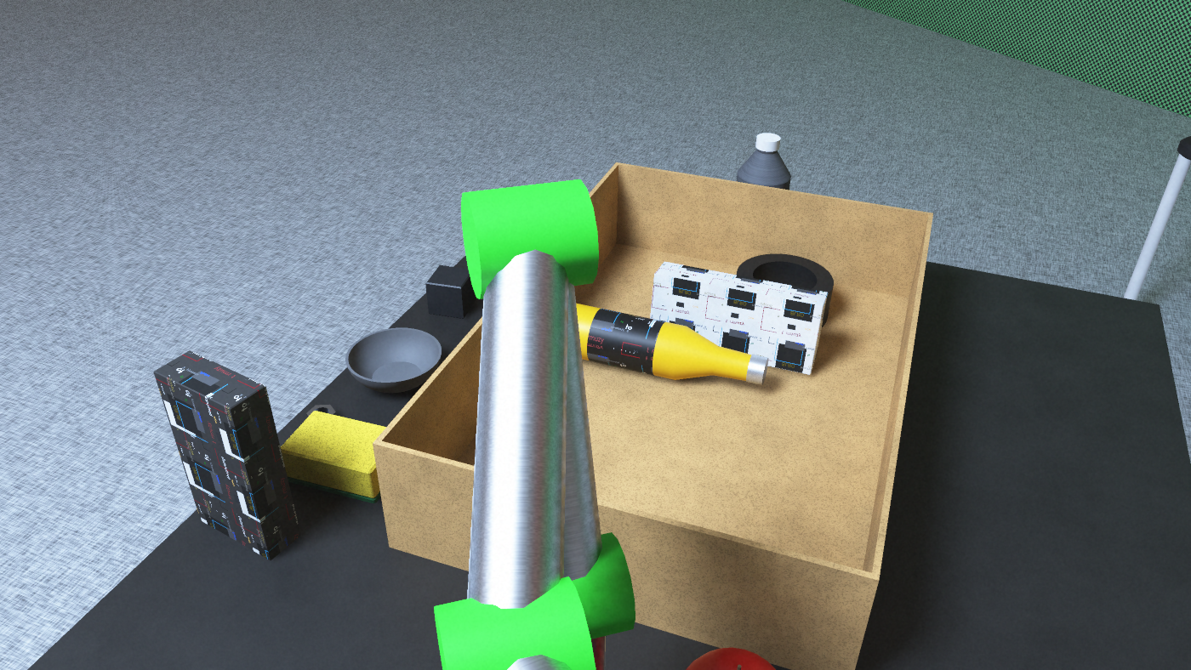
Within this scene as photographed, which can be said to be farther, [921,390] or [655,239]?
[655,239]

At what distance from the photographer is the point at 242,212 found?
2.67m

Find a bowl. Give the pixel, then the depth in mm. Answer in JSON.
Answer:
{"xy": [394, 359], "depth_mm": 1043}

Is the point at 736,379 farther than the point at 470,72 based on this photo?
No

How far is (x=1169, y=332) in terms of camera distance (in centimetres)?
221.9

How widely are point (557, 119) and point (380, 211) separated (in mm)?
883

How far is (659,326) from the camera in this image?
39.43 inches

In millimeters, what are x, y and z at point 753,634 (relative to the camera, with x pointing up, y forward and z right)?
(-230, 713, 121)

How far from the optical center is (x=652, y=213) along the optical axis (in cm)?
123.4

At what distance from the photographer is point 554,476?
436 millimetres

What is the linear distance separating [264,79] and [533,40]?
1157 millimetres

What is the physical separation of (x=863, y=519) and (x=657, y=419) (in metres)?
0.23

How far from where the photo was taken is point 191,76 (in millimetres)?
3631

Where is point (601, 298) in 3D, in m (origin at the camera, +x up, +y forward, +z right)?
(0.046, 1.161, 0.008)

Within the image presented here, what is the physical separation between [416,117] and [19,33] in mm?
2109

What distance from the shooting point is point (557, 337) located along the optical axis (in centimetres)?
46.2

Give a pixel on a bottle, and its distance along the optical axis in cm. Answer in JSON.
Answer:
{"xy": [660, 348], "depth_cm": 98.8}

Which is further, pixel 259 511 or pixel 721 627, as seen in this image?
pixel 259 511

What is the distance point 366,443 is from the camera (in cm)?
87.2
